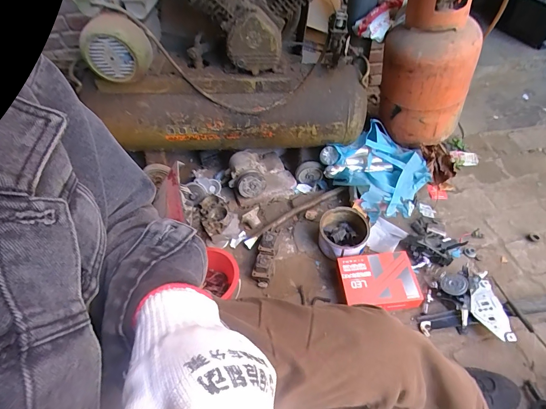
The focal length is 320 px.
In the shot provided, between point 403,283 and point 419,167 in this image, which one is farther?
point 419,167

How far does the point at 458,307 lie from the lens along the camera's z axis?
86.4cm

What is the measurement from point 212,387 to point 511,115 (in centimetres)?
178.8

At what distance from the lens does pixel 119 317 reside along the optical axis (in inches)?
9.85

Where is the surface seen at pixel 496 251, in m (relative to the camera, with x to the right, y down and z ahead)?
(0.706, 0.148, 0.994)

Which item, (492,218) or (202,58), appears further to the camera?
(492,218)

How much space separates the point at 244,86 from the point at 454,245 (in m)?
0.778

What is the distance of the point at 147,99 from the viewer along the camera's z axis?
0.969m

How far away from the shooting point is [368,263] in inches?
37.21

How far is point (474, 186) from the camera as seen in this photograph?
117.1cm

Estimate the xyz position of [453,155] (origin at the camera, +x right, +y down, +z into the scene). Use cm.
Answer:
(72.1, -19.8, 125.0)

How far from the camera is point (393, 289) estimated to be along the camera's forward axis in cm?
88.9

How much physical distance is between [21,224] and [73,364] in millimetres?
82

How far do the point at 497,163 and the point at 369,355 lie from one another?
1.178 meters

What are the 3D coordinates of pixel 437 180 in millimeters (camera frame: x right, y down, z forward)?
(613, -90, 1169)

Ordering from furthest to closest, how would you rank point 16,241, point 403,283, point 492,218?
1. point 492,218
2. point 403,283
3. point 16,241

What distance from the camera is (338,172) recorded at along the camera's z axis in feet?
3.704

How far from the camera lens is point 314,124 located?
1.028 metres

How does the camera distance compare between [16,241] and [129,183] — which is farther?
[129,183]

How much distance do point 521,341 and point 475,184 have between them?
1.868 ft

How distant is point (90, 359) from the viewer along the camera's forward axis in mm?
201

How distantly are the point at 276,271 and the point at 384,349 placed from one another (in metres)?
0.590

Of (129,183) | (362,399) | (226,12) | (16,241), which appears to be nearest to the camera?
(16,241)
